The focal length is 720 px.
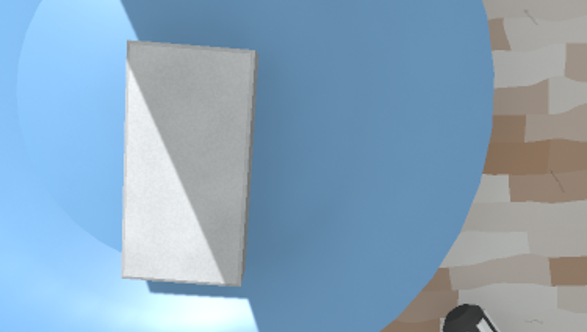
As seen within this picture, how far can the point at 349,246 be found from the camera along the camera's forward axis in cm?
24.8

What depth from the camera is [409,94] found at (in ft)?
0.796

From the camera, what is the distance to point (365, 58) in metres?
0.247

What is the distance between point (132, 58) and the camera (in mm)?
220

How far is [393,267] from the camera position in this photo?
0.242 meters

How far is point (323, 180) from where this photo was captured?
25.3 cm

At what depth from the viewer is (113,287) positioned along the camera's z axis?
25.2cm

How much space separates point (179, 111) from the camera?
222 millimetres
